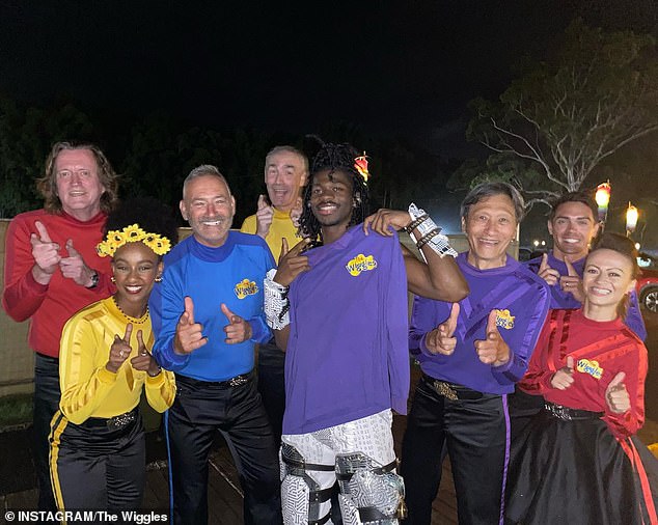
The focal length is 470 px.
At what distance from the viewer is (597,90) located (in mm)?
20516

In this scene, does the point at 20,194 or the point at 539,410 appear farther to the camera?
the point at 20,194

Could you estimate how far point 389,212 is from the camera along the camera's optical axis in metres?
2.45

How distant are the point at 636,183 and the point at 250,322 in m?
30.5

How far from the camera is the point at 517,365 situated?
256 centimetres

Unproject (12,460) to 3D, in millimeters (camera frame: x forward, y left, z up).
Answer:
(4668, 3140, -1965)

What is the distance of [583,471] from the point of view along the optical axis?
8.43 ft

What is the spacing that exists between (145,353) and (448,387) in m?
1.75

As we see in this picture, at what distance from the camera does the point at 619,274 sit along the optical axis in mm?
2654

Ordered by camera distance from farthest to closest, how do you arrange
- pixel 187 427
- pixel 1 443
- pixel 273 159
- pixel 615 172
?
pixel 615 172 > pixel 1 443 > pixel 273 159 > pixel 187 427

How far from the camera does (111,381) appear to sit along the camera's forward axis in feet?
8.26

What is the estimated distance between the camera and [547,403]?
2762mm

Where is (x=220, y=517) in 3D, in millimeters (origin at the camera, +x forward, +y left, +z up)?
(3771, 871, -2045)

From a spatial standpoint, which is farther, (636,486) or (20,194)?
(20,194)

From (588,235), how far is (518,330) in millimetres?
1189

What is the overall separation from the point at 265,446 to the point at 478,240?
6.05 feet

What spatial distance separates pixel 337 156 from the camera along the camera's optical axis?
2682 mm

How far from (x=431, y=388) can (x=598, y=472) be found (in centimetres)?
96

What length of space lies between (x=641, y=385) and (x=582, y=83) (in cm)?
2245

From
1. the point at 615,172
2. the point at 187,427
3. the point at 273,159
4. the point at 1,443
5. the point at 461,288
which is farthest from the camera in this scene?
the point at 615,172

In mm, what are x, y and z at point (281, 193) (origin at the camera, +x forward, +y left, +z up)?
(4031, 405, 592)

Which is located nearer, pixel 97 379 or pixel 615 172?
pixel 97 379

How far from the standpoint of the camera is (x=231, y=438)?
2979mm
